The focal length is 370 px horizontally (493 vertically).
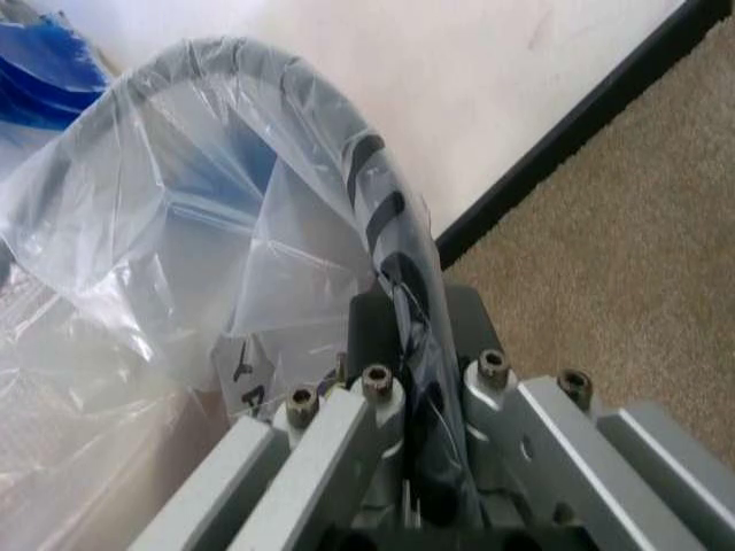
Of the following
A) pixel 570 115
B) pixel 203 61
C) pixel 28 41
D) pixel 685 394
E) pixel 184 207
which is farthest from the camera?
pixel 570 115

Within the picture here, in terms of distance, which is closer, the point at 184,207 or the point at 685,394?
the point at 184,207

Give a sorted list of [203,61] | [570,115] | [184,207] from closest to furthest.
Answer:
[203,61] < [184,207] < [570,115]

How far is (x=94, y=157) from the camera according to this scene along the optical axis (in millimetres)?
151

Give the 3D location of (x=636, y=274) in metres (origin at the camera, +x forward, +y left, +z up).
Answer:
(0.403, -0.297, 0.004)

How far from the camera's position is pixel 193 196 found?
16.4 cm

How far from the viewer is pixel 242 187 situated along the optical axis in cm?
16.1

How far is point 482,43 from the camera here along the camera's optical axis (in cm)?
37.2

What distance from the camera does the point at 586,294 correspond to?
0.429m

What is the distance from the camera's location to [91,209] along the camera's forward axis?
0.156m

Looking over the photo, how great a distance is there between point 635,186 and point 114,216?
0.499 meters

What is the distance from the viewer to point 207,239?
172 millimetres

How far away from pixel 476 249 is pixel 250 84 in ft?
1.442

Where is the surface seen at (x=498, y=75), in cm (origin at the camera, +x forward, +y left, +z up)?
(39.7, -14.4, 16.4)

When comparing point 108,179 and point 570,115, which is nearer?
point 108,179

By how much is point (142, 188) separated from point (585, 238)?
459 millimetres

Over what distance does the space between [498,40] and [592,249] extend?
212mm

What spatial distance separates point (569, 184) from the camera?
46.9 cm

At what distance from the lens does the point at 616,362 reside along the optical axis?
39.4 centimetres

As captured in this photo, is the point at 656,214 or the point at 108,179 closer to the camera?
the point at 108,179

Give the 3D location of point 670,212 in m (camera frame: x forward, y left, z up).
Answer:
(0.397, -0.329, 0.054)

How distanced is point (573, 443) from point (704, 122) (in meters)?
0.489

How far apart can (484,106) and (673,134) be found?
0.214 metres
